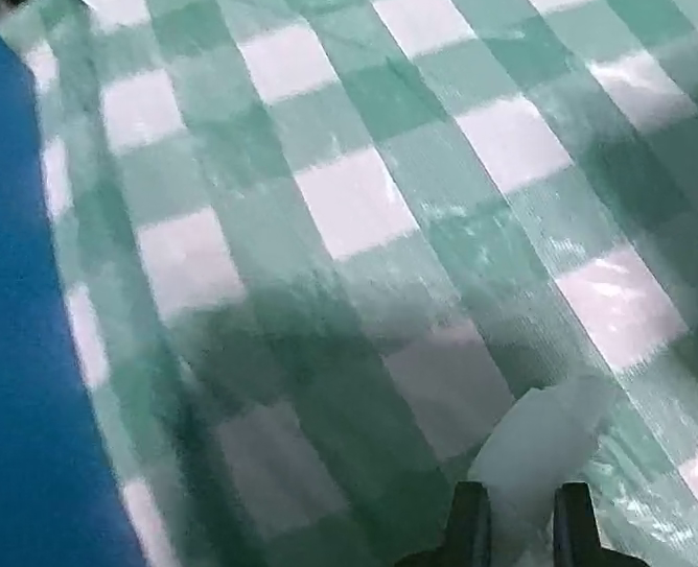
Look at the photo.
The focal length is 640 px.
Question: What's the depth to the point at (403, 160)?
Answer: approx. 8.4 inches

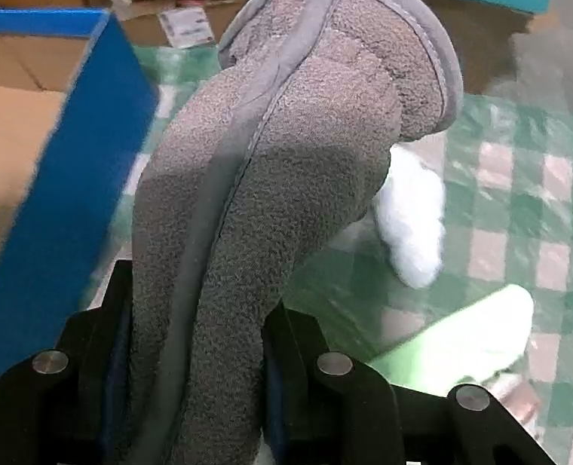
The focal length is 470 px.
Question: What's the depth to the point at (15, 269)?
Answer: approx. 8.7 inches

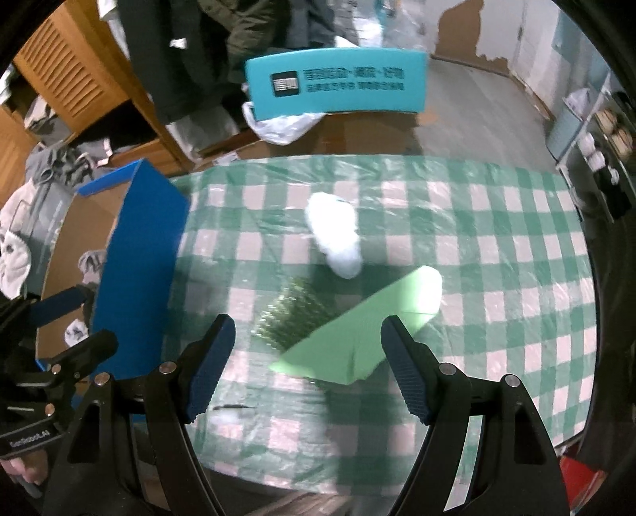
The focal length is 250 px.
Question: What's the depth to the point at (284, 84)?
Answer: approx. 14.8 inches

